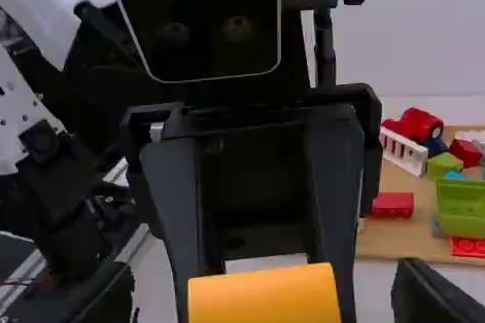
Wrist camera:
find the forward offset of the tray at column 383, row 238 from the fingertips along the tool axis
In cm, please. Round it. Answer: 30
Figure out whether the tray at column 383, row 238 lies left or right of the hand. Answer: right
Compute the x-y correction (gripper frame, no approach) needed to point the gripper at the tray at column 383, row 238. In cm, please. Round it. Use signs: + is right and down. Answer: 14, 24
